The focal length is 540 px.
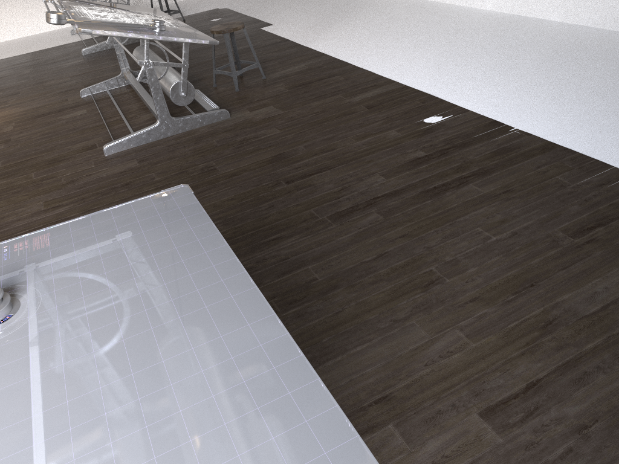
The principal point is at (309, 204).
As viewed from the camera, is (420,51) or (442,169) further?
(420,51)

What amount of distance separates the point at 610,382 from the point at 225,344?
1.34 meters

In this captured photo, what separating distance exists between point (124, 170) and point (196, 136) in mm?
601

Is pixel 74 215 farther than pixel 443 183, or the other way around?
pixel 74 215

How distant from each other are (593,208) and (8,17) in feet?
30.3

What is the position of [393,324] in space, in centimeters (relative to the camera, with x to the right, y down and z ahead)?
(32, 46, 205)

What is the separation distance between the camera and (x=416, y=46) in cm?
517

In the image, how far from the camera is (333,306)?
2185mm

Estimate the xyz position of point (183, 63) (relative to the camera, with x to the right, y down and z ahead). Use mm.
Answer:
(-927, -1037, 3938)

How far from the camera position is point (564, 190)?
8.76 feet

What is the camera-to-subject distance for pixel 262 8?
26.2ft

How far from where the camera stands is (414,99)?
13.0 ft

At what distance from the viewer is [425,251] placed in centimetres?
241

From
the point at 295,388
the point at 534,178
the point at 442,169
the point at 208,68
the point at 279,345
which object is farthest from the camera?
the point at 208,68

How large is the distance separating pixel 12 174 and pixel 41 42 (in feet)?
17.3

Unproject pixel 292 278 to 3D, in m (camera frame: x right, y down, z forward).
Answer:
(-0.08, 0.33, 2.38)

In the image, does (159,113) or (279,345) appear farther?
(159,113)

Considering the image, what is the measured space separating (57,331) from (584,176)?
8.46ft

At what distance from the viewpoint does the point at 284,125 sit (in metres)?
3.92

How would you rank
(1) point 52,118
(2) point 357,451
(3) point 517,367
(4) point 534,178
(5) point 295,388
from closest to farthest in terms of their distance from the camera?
(2) point 357,451 → (5) point 295,388 → (3) point 517,367 → (4) point 534,178 → (1) point 52,118

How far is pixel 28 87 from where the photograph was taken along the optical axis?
5918 millimetres

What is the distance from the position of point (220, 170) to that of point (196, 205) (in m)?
1.98

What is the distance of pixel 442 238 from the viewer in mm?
2473
